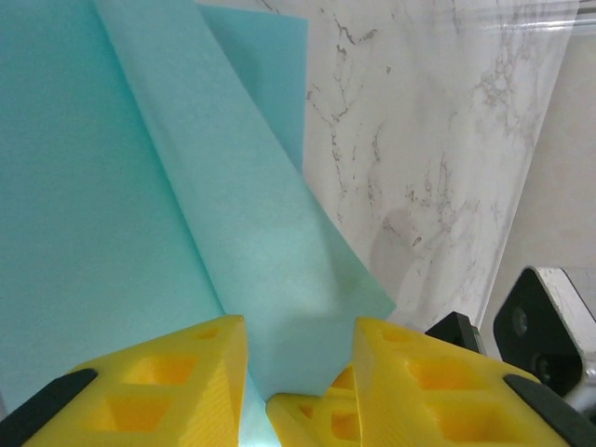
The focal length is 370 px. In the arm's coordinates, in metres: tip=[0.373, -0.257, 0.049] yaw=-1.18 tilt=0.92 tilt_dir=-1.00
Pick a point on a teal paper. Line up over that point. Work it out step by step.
Teal paper: at (102, 270)
Spot straight below the gripper: (211, 288)
Offset right in the picture: about -0.031 m
Offset up in the picture: about 0.019 m
Picture right, in the arm's axes = (cos(yaw), sin(yaw)) = (cos(-1.18), sin(-1.18)) = (0.381, -0.925)
Picture up, in the arm's axes = (-sin(yaw), cos(yaw)) = (0.925, 0.381)
Move = offset right * picture right + offset up * picture up = -0.031 * (0.381, -0.925) + 0.019 * (0.925, 0.381) = (0.006, 0.036) m
Target = tip + move = (0.373, -0.257) + (0.006, 0.036) = (0.379, -0.221) m
Distance to move = sqrt(0.006^2 + 0.036^2) = 0.036 m
Lined up before the move (within 0.02 m)? 0.036 >= 0.02, so no
